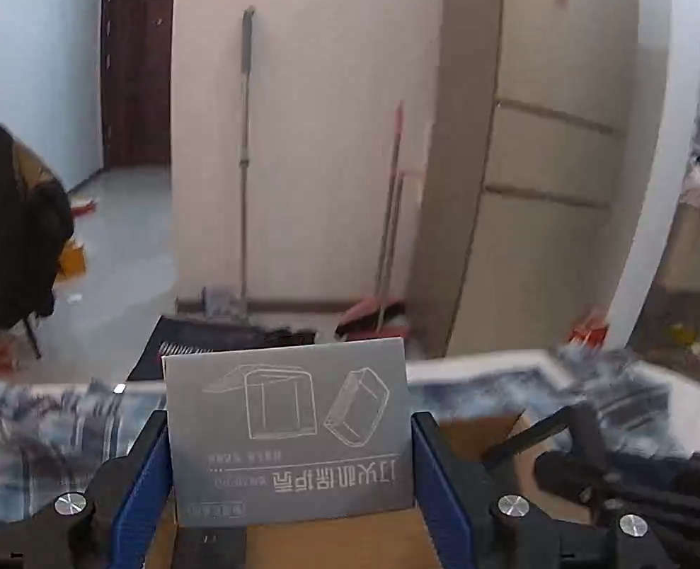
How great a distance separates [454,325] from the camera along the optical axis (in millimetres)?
1390

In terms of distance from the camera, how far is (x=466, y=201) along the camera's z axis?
1.295 m

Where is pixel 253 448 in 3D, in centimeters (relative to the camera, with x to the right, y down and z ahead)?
(-2.3, 3.9, 9.8)

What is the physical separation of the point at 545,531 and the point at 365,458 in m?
0.050

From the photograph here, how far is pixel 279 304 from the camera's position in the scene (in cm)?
176.5

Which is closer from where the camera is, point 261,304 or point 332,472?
point 332,472

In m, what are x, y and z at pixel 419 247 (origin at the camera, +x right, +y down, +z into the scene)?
(0.275, -0.147, 1.703)

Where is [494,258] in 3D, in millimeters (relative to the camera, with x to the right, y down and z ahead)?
(448, -82, 1294)

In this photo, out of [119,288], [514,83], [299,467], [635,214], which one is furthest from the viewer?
[119,288]

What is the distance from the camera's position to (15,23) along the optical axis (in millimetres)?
1735

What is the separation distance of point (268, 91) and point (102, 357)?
1.131 metres

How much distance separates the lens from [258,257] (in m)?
1.652

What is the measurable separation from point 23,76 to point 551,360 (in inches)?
123.40

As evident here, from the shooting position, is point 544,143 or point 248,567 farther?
point 544,143

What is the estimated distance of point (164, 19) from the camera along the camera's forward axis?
319.5cm

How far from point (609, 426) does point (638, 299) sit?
5.483ft

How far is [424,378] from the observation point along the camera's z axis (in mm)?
358

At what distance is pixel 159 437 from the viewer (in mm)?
93

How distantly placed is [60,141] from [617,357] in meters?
3.614

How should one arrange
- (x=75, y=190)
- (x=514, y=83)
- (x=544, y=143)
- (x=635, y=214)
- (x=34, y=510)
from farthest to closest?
(x=75, y=190) → (x=635, y=214) → (x=544, y=143) → (x=514, y=83) → (x=34, y=510)

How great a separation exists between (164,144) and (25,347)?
2935mm

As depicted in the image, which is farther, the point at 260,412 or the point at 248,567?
the point at 248,567

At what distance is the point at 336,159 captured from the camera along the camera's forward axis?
1539 mm
